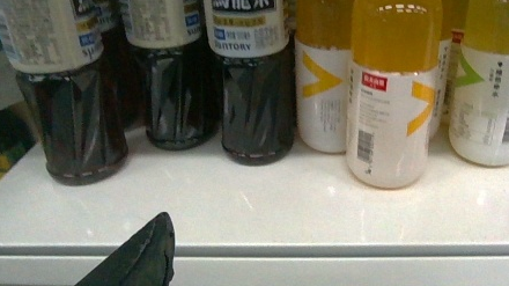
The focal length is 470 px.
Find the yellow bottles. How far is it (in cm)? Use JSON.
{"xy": [393, 64], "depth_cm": 31.4}
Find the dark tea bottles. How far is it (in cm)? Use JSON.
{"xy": [245, 29], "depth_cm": 33.6}
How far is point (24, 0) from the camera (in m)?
0.30
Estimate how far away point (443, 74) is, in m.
0.39
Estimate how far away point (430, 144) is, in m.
0.42
